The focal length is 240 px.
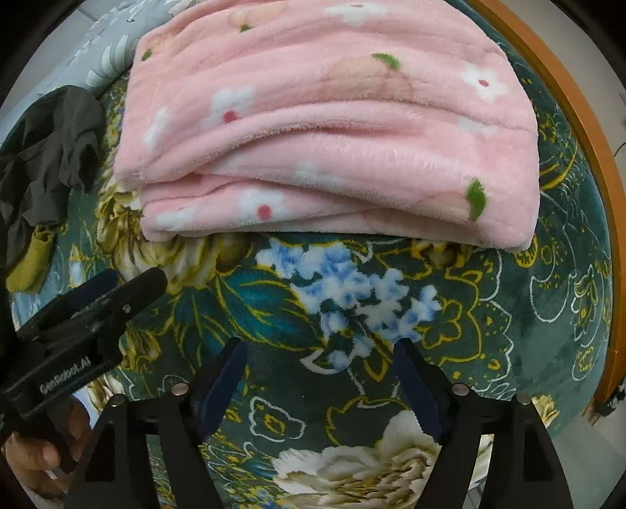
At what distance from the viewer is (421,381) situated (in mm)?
77

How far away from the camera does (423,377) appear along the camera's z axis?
0.078 m

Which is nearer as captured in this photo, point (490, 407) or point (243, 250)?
point (490, 407)

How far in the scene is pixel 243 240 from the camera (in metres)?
0.170

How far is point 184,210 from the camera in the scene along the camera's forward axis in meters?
0.138

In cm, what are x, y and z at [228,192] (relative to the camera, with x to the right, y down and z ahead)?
(-5.2, -4.6, 13.4)

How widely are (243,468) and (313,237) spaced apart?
0.261 m

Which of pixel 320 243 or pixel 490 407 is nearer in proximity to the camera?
pixel 490 407

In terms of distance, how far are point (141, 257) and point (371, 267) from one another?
197 millimetres

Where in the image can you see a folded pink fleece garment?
[324,129]

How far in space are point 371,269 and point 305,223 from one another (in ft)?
0.176

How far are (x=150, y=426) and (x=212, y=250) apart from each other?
136 mm

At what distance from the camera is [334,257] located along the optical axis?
0.163 meters

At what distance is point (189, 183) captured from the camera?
13.7 cm

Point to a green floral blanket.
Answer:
[274,297]

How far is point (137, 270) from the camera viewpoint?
7.13 inches

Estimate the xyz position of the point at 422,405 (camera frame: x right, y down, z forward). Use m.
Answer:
(0.040, 0.050, 0.073)

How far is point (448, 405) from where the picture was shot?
0.208ft
